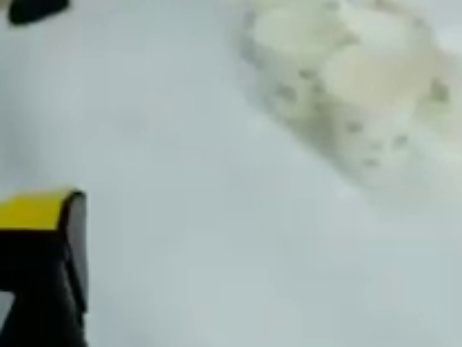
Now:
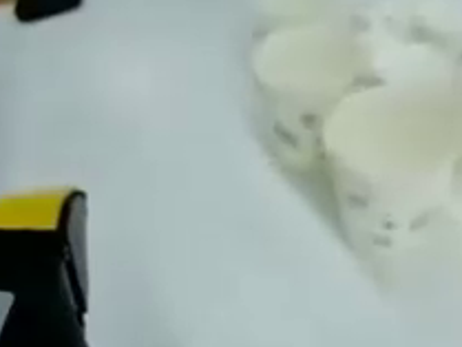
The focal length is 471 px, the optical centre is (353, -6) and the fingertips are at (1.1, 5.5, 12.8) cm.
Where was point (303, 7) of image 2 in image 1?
out of view
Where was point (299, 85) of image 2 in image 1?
[293, 49]
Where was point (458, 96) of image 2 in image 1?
[417, 49]
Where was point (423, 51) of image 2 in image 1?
[385, 18]
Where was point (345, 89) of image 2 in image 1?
[331, 49]
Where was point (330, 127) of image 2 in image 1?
[327, 71]
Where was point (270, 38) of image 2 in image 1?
[260, 18]
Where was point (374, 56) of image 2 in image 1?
[347, 24]
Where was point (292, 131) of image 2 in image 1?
[291, 86]
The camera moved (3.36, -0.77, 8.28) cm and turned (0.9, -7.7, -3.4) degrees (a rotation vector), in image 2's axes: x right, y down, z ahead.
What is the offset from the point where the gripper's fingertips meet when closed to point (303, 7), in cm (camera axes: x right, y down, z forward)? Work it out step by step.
Match in image 1: out of view, so can't triangulate
Depth by eye ≈ 36.7 cm
Right of the camera = (x - centre x) × depth / focal length = (303 - 353) × 36.7 / 471 = -3.9 cm
Down from the camera = (y - centre y) × depth / focal length = (7 - (-6)) × 36.7 / 471 = 1.0 cm
From the fingertips = (right, down, depth) - fingertips = (-3.9, 1.0, 36.7) - (1.1, 5.5, 12.8) = (-5.0, -4.5, 23.9) cm
Between the fingers? no
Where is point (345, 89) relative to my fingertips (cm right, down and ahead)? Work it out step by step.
Match in image 1: (331, 49)
Lens distortion: small
With the camera's turn undone = (331, 49) rotated by (-0.9, 7.7, 3.4) degrees = (391, 57)
Parallax in x = 391 - 345 = 46 px
Pixels from centre = 391 - 353 = 38 px
Depth = (focal length × move right - pixels from centre × move ahead) / parallax = (471 × 3.36 - 38 × 8.28) / 46 = (1582.56 - 314.64) / 46 = 1267.92 / 46 = 27.6 cm
Right of the camera = (x - centre x) × depth / focal length = (345 - 353) × 27.6 / 471 = -0.5 cm
Down from the camera = (y - centre y) × depth / focal length = (89 - (-6)) × 27.6 / 471 = 5.6 cm
From the fingertips = (right, down, depth) - fingertips = (-0.5, 5.6, 27.6) - (1.1, 5.5, 12.8) = (-1.6, 0.1, 14.8) cm
Between the fingers? no
